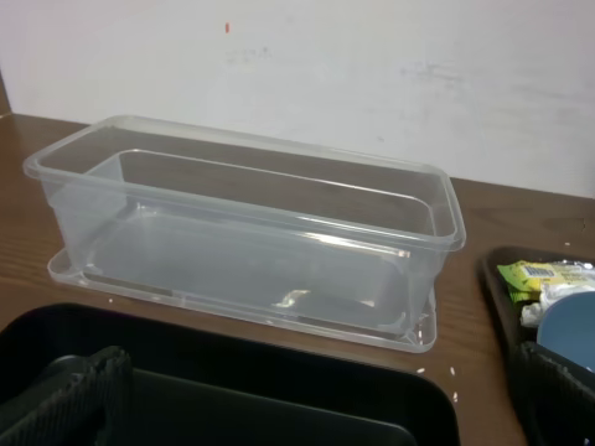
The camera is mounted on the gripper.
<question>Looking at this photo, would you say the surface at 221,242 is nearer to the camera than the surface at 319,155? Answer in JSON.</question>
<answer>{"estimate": true}</answer>
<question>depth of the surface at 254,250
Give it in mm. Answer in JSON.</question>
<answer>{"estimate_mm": 302}</answer>
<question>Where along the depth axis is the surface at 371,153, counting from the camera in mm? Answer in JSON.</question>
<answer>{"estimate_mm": 598}</answer>
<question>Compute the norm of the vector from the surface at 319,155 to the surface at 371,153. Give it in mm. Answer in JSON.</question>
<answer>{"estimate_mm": 240}</answer>
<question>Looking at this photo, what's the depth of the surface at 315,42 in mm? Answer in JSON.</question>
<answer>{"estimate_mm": 533}</answer>
